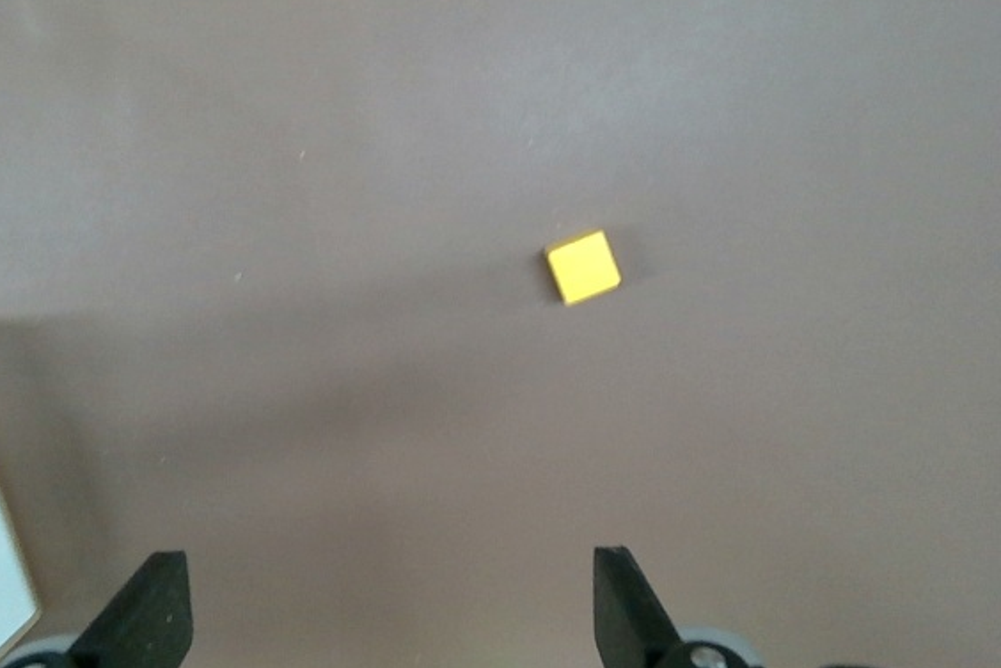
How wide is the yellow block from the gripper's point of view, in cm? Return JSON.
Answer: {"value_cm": 5.8}
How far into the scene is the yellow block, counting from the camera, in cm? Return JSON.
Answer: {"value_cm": 64.7}
